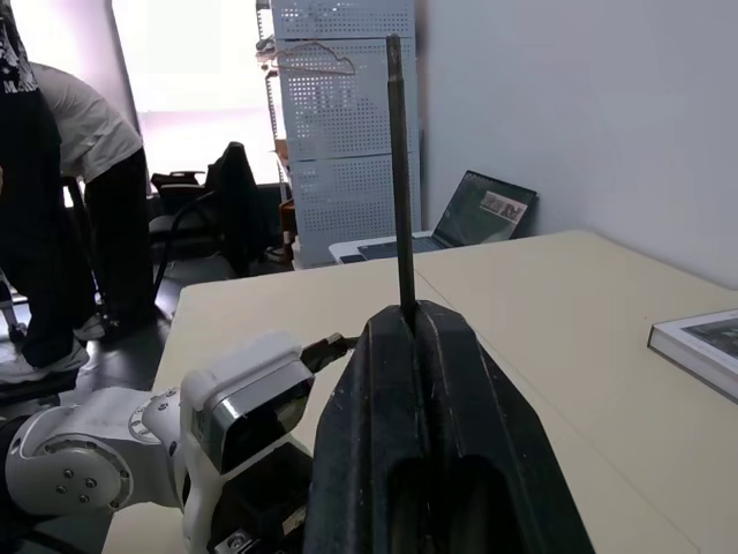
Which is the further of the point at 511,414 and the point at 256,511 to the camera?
the point at 256,511

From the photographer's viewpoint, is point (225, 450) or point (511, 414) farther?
point (225, 450)

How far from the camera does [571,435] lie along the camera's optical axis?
37.8cm

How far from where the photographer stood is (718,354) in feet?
1.40

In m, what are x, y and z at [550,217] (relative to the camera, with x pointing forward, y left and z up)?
(1.001, -0.414, 0.132)

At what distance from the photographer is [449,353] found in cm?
7.4

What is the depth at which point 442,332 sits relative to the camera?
3.11 inches

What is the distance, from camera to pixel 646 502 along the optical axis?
0.32 metres

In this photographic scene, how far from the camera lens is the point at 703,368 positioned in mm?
431

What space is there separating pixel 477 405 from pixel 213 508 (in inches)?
6.69

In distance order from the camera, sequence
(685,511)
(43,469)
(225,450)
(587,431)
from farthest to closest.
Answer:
(587,431), (685,511), (43,469), (225,450)

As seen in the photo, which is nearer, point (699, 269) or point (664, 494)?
point (664, 494)

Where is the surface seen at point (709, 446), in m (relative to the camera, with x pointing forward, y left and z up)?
(0.360, -0.278, -0.135)

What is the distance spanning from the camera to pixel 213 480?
18.5 cm

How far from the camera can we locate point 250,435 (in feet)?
0.56

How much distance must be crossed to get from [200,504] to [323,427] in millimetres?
156

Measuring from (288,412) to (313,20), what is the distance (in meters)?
1.58

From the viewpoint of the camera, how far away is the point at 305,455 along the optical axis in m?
0.20

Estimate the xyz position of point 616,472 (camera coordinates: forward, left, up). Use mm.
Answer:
(340, -191, -148)

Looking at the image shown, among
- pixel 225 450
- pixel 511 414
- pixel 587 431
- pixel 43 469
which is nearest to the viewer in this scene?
pixel 511 414

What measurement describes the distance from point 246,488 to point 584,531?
16.0 cm

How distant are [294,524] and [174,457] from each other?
7.2cm
